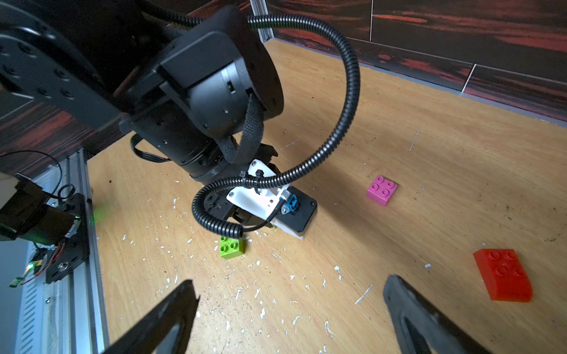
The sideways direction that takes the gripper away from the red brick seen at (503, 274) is left.
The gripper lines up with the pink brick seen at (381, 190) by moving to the right.
